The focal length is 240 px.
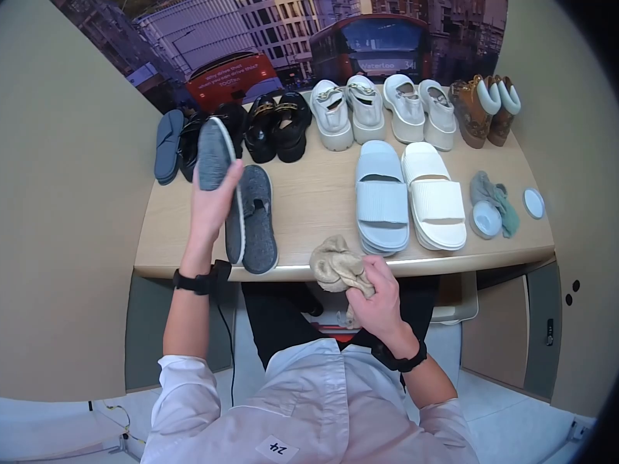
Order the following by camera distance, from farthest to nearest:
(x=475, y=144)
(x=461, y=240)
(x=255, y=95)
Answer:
(x=255, y=95)
(x=475, y=144)
(x=461, y=240)

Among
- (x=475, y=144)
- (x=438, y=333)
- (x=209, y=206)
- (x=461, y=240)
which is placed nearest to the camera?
(x=209, y=206)

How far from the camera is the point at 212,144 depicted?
0.33m

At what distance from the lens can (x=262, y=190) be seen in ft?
1.68

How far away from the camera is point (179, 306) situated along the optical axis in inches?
12.95

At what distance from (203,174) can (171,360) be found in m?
0.32

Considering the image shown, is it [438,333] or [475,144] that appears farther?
[438,333]

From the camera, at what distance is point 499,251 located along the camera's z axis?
42.4 cm

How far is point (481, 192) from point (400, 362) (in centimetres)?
40.2

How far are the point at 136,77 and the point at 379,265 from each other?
0.85 meters

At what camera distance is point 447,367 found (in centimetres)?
89.1

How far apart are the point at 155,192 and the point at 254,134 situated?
1.239 ft

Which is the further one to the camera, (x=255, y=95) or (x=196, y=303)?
(x=255, y=95)

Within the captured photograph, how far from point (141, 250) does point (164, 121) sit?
0.45 meters

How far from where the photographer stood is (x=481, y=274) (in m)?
0.77

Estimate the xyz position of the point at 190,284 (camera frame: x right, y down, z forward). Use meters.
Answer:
(-0.183, 0.082, 0.331)

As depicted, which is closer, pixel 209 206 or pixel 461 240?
pixel 209 206

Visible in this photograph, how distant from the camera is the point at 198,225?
1.100ft

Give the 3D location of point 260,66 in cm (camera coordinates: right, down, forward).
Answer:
(-12.9, -49.3, 57.5)

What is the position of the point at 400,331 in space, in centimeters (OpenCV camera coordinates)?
(15.1, 15.7, 34.1)

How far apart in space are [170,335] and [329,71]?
0.78 m

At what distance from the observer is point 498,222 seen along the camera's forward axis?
41.4 cm

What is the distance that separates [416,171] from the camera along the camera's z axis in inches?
18.06
